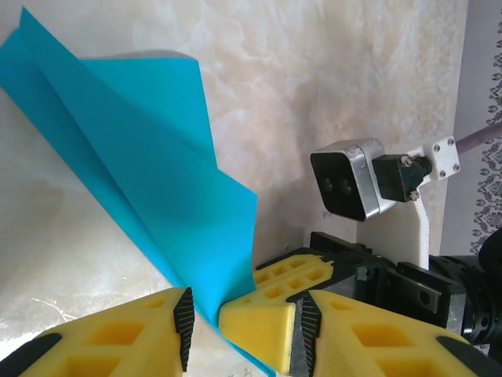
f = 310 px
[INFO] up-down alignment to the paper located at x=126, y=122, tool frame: 4.5 cm up.
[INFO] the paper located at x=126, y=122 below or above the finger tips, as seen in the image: Above.
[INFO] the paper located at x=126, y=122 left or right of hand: Left.
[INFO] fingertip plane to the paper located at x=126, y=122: 4.3 cm.
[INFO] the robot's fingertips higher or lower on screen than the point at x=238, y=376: Higher.
